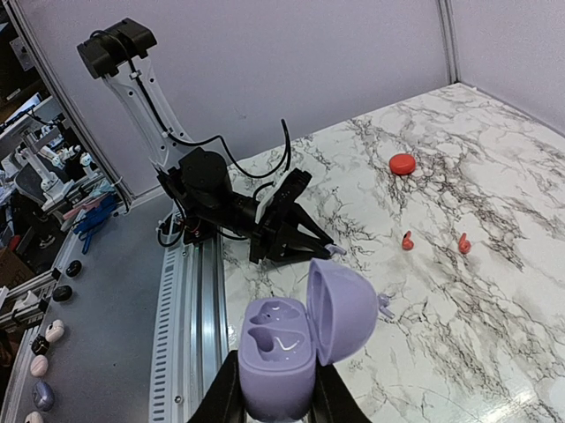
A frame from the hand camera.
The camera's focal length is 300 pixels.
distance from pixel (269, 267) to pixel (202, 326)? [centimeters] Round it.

13cm.

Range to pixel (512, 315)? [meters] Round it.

0.25m.

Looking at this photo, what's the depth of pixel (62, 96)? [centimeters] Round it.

61cm.

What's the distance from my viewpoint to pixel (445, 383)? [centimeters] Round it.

24cm.

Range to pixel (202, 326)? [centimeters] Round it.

41cm.

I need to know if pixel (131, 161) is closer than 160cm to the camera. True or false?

True.

